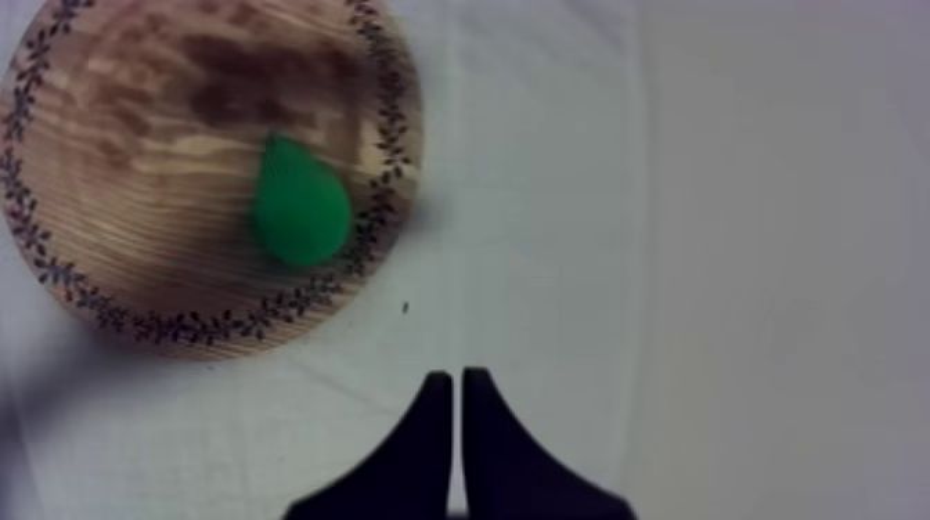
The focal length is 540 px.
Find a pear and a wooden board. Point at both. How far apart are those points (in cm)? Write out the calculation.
Pear: pixel (298, 208), depth ≈ 29.5 cm
Wooden board: pixel (123, 137), depth ≈ 28.3 cm
Difference across the image ≈ 13.3 cm
Depth difference = 29.5 - 28.3 = 1.2 cm
Distance = √(difference across the image² + depth difference²) = √(13.3² + 1.2²) = 13.4 cm
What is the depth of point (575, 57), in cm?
42.9
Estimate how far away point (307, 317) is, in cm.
34.4
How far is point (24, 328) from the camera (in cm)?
26.0
